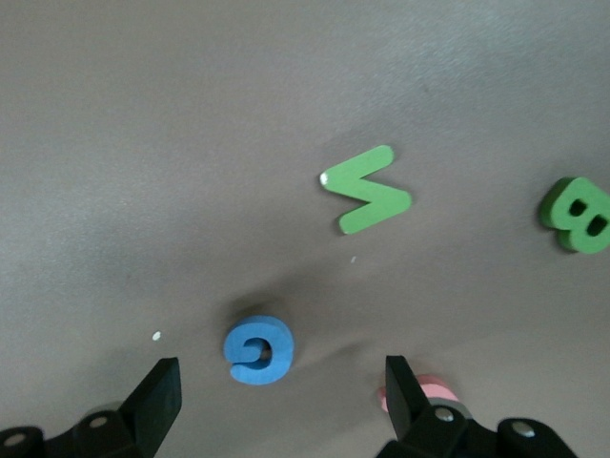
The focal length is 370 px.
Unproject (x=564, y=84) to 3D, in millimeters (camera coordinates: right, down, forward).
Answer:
(108, -61, 153)

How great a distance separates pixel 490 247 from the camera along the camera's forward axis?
166 mm

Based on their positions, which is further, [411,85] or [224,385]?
[224,385]

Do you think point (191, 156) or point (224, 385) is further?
point (224, 385)

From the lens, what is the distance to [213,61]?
0.153 metres

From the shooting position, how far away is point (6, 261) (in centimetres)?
16.9

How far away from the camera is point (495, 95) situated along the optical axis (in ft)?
0.505

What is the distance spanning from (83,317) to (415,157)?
0.558 ft

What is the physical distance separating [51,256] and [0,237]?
0.95 inches

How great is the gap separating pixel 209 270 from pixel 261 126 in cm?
6.9

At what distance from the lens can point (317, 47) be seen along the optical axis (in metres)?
0.151

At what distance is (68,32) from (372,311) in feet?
0.582

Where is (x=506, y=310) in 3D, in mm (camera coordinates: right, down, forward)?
(93, 37, 171)

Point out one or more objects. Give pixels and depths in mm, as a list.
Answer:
- blue letter (259, 348): 169 mm
- pink letter (441, 392): 170 mm

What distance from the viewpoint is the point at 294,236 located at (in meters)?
0.166

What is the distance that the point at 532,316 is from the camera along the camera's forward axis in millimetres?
172

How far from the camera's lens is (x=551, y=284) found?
6.64 inches
